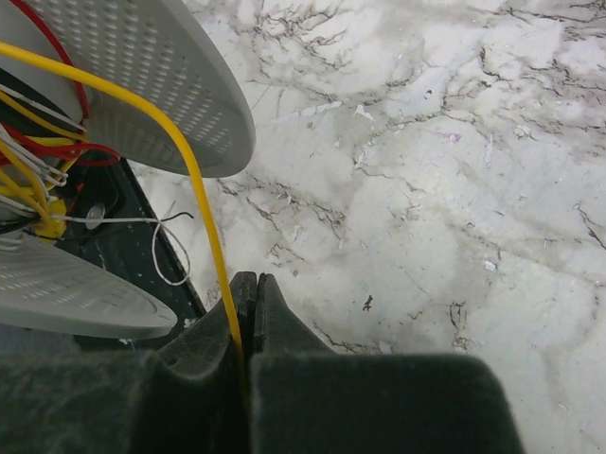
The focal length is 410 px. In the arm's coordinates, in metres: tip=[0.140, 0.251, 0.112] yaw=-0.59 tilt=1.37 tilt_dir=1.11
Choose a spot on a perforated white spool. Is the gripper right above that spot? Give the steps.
Perforated white spool: at (32, 288)
Where the gripper would land: (365, 331)
Gap right in the image ≈ -0.030 m
Gap up in the image ≈ -0.014 m, after correcting for the viewing angle (in raw pixels, the point is above the landing spot)
Image right, in the arm's axes = (cos(yaw), sin(yaw)) = (cos(-0.59), sin(-0.59)) = (0.831, -0.556)
Image up, in the arm's axes = (-sin(yaw), cos(yaw)) = (0.556, 0.831)
Move = gap right * image right + gap up * image up = -0.030 * (0.831, -0.556) + (-0.014) * (0.556, 0.831) = (-0.033, 0.005) m
Goal = tip + move = (0.140, 0.251) + (-0.033, 0.005) = (0.107, 0.256) m
Distance to move = sqrt((-0.033)^2 + 0.005^2) = 0.033 m
Lined up (within 0.02 m)? 0.033 >= 0.02, so no
